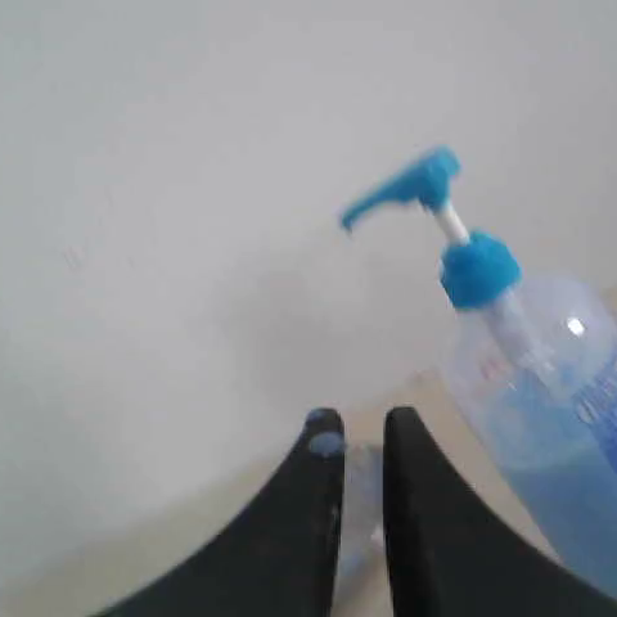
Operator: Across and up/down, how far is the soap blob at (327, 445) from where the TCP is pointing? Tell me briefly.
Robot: 1 cm to the left and 1 cm up, roughly.
